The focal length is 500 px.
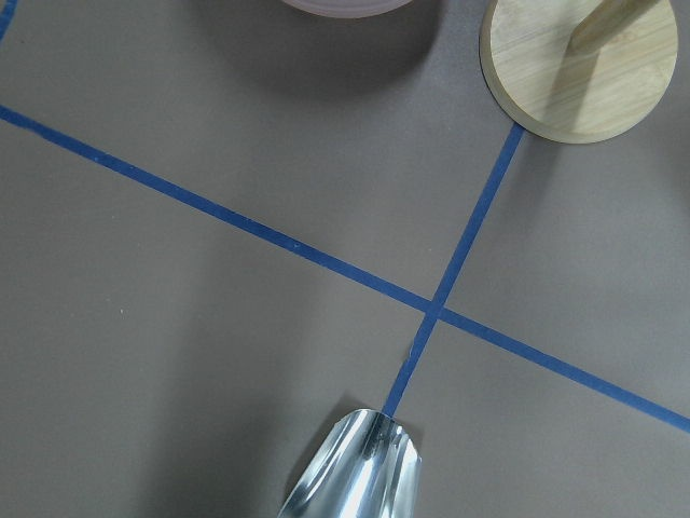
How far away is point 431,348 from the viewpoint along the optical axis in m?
0.386

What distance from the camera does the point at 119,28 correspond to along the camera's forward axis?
38.7 centimetres

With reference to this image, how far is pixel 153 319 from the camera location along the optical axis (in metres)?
0.383

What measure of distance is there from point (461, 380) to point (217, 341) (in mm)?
191

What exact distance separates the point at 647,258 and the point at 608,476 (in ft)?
0.564

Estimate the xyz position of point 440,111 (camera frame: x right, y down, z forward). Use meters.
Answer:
(0.073, -0.113, 0.388)

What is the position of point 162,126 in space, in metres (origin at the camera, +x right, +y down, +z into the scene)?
(-0.142, -0.101, 0.386)

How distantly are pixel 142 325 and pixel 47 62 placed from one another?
0.217 metres

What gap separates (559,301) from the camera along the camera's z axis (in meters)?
0.387

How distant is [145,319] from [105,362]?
0.145ft

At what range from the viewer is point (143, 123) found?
386mm

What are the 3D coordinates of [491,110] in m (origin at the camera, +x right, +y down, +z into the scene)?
(0.113, -0.114, 0.389)

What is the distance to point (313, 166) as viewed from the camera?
387mm

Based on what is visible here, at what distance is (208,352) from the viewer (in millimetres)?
384

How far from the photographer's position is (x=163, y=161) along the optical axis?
15.17 inches

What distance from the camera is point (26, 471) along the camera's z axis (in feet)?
1.247

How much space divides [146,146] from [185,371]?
17.7 centimetres

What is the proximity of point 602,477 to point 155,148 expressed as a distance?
16.91 inches
